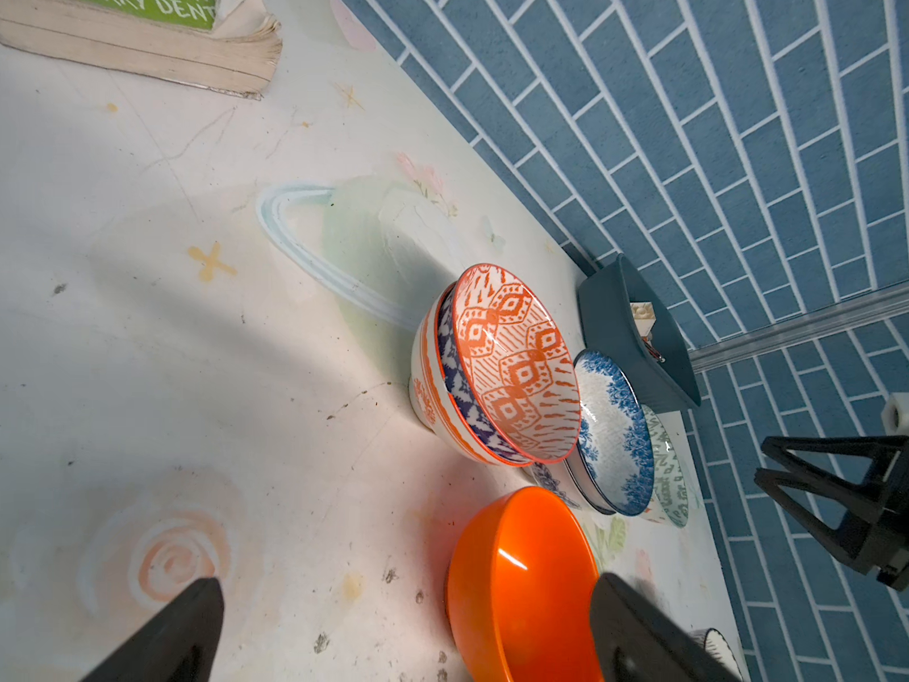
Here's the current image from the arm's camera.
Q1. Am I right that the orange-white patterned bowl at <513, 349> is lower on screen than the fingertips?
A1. no

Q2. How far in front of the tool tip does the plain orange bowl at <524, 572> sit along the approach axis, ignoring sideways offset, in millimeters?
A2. 108

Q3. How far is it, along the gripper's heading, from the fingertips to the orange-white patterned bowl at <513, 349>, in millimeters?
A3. 192

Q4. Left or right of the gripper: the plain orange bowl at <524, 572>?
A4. right

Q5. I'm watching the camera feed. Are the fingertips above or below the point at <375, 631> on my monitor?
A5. above

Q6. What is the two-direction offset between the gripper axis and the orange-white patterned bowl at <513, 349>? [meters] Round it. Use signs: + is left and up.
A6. -0.08, -0.03

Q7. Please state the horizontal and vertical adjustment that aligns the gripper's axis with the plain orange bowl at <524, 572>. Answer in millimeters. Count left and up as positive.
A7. -81, -145

